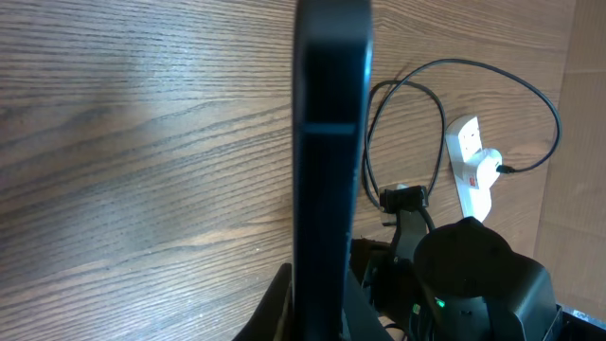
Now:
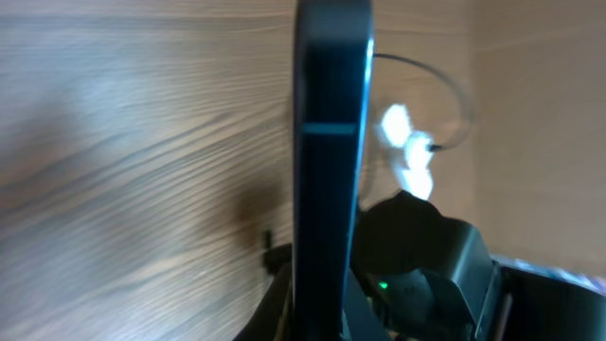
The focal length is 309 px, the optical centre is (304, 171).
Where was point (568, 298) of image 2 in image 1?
moved
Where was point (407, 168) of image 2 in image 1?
[475, 186]
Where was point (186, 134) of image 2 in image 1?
[266, 114]
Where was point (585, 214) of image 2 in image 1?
out of view
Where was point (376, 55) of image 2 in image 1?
[465, 62]
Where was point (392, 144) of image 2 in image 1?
[463, 158]
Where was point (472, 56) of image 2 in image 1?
[566, 76]
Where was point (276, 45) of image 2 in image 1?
hidden
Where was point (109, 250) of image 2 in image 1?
[182, 210]
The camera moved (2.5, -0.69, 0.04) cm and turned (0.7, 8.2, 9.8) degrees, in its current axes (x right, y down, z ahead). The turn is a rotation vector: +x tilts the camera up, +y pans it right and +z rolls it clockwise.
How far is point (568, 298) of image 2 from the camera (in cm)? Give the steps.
In image 1: it moved, so can't triangulate
Depth ≈ 18.1 cm
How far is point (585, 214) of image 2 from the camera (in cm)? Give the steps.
In image 1: out of view, so can't triangulate
Depth ≈ 75.4 cm
